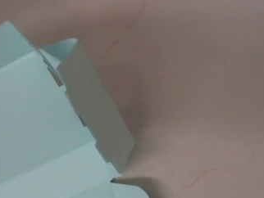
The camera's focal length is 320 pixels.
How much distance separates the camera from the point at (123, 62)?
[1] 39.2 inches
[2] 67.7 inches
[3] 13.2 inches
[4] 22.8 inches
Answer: [3]
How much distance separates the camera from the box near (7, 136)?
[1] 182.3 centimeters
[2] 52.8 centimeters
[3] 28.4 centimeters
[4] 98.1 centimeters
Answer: [3]
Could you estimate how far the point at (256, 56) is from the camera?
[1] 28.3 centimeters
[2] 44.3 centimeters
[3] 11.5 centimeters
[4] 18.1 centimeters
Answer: [1]
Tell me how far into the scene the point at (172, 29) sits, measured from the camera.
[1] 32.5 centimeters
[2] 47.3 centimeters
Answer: [1]
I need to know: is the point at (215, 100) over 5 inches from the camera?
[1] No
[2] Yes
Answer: [2]
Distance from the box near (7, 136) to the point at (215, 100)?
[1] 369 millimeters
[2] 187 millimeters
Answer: [2]
